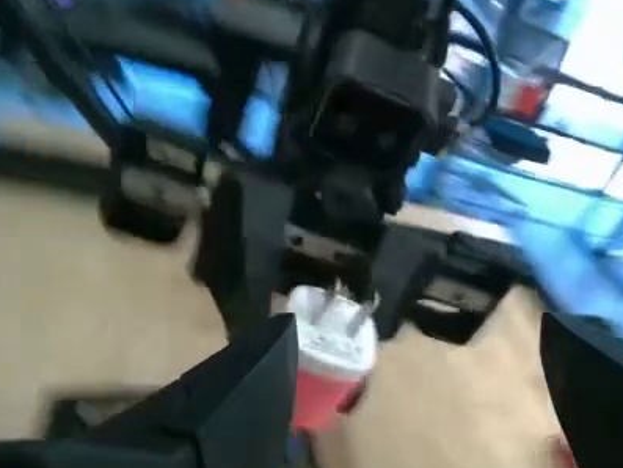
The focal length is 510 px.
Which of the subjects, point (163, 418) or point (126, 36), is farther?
point (126, 36)

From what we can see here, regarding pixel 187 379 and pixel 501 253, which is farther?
pixel 501 253

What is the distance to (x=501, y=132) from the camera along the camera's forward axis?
9.419 feet

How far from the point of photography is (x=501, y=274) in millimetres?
225

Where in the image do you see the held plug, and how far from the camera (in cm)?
[327, 352], 14.5 cm

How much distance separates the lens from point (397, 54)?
20.1cm

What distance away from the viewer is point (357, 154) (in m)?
0.219

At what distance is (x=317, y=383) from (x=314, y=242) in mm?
87

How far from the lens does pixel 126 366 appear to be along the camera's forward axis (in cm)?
40.6

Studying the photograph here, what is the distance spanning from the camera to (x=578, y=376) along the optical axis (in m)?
0.083

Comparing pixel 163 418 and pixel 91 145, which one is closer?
pixel 163 418

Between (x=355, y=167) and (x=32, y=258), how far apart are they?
367 mm

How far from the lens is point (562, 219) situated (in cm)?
361.1

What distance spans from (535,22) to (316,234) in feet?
12.022

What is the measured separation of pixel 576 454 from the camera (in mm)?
85

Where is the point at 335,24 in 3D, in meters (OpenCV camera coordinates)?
(0.012, -0.099, 0.243)

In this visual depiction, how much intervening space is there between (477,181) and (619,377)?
353.3 centimetres

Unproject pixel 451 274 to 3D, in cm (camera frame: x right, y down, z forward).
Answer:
(6.4, 1.8, 22.6)
